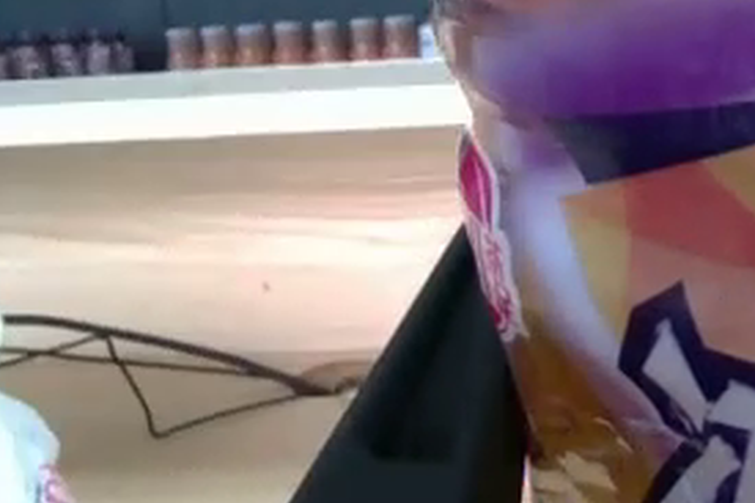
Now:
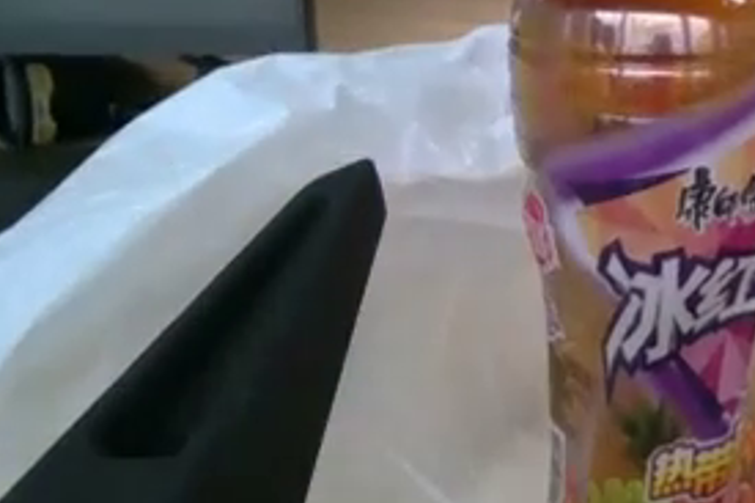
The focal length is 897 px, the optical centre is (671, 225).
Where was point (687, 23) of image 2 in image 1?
out of view
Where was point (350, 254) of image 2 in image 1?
on the gripper
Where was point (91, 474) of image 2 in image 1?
on the gripper
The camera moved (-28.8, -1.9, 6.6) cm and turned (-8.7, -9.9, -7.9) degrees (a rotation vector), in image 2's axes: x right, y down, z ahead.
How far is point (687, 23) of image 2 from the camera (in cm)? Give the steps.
Same point in image 1: out of view, so can't triangulate
Depth ≈ 15.1 cm
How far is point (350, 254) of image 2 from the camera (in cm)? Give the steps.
Same point in image 1: it moves with the camera, so can't triangulate
Depth ≈ 11.0 cm
